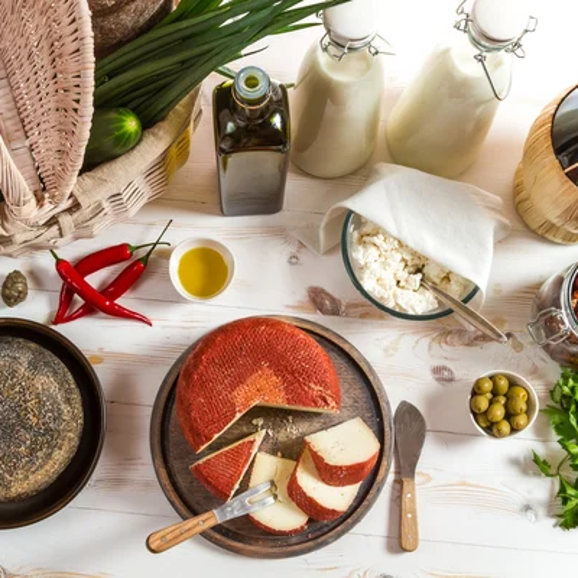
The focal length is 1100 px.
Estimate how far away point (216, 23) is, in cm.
96.8
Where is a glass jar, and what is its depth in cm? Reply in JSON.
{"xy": [572, 331], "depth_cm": 107.4}
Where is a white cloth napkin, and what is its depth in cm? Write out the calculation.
Position in the image: (422, 218)
Edges: (295, 230), (509, 230)
Size in pixels = 509 - 295 = 214 px
Physical size ≈ 21.4 cm
Depth = focal length · physical size / size in pixels = 1100 · 21.4 / 214 = 110.0 cm
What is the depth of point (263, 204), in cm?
114.7
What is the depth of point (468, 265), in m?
1.08
